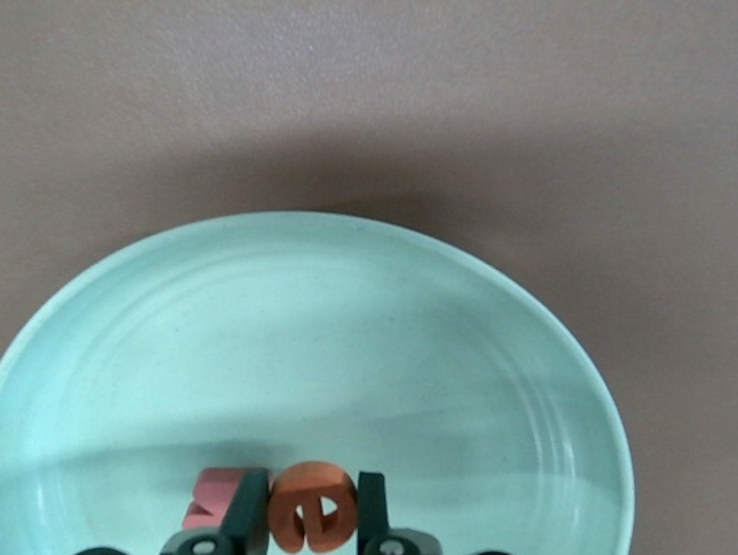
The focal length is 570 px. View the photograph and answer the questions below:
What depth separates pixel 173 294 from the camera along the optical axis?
6.35 inches

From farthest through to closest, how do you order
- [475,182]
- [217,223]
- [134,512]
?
[134,512] > [475,182] > [217,223]

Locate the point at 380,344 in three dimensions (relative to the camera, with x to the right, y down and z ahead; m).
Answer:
(0.003, 0.020, 0.169)

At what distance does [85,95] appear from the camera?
15.5 cm

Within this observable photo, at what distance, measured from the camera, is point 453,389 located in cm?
17.3

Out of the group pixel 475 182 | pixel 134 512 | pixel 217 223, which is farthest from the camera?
pixel 134 512

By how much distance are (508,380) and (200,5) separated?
0.443 feet

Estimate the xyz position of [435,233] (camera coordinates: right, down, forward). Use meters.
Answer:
(0.019, -0.013, 0.165)

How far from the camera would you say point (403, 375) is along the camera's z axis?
17.2 cm

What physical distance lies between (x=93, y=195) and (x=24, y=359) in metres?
0.050

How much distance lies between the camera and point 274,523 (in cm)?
14.4

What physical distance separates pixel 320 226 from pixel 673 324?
0.368ft

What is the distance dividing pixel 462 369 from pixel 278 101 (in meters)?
0.094

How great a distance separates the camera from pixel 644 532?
0.633 ft

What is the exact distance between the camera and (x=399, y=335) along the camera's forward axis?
0.552 feet

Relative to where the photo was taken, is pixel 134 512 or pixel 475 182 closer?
pixel 475 182

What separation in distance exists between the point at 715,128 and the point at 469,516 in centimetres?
13.7

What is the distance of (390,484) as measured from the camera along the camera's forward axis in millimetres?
182

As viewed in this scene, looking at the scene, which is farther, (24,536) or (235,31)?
(24,536)

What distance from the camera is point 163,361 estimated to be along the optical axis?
0.557 feet

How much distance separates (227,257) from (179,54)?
0.056 m

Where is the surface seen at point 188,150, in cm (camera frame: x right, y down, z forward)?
(-5.1, -3.6, 15.9)
